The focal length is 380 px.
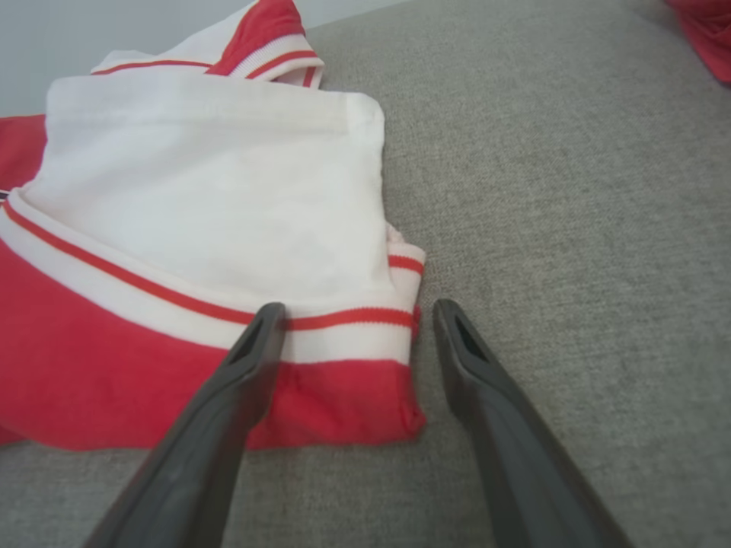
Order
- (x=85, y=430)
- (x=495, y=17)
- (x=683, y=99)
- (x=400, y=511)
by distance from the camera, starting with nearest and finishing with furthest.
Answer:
(x=400, y=511)
(x=85, y=430)
(x=683, y=99)
(x=495, y=17)

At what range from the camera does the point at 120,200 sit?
0.14 m

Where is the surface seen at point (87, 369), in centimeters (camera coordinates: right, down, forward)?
(-8.0, 2.7, 10.4)

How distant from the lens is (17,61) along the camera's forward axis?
48.4 centimetres

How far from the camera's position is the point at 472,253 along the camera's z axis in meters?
0.11

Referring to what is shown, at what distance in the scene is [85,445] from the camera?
0.10 meters

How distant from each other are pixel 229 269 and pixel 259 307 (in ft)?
0.06

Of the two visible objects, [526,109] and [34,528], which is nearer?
[34,528]

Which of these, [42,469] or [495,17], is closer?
[42,469]

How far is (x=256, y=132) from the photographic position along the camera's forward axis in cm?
15.1

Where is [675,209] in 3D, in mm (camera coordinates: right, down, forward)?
(88, -18, 103)

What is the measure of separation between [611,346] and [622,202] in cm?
4.8

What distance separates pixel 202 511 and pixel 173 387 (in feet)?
0.16

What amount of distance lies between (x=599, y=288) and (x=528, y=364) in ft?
0.10

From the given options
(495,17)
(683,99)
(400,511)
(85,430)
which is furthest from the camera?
(495,17)

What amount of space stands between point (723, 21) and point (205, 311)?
0.709ft

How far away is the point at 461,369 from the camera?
0.08 meters

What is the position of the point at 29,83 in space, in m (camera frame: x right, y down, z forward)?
(-0.453, -0.257, 0.503)

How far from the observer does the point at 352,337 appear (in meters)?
0.10

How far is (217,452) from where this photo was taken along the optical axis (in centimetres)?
6.6

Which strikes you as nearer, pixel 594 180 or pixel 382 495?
pixel 382 495

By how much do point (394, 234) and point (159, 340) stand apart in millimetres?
77

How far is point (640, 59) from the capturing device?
0.498 ft
